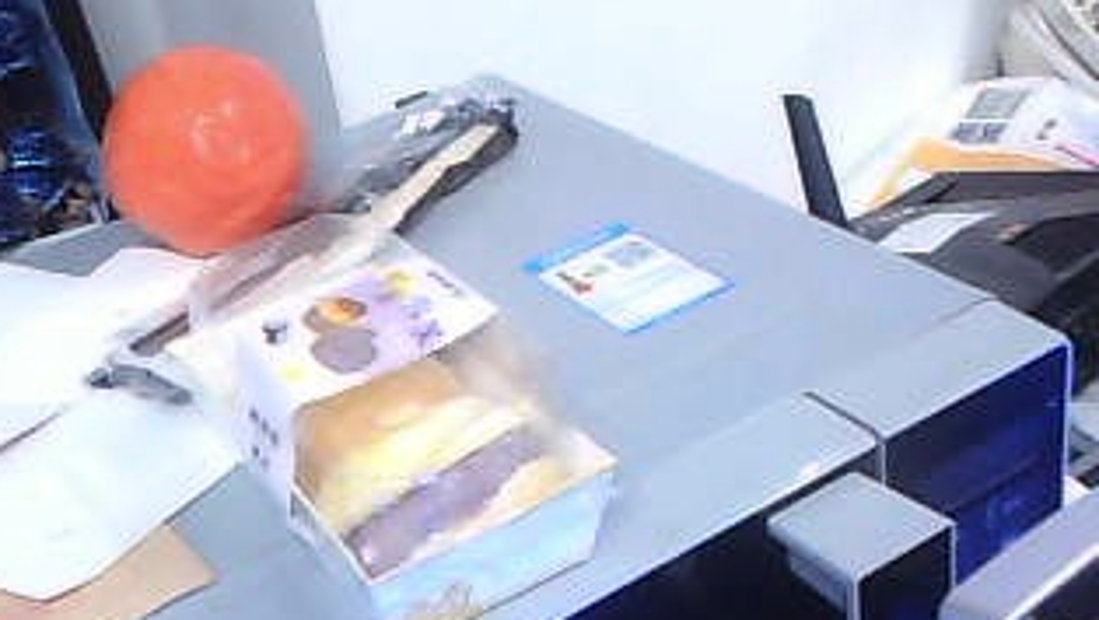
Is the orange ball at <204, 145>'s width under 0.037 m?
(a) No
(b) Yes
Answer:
a
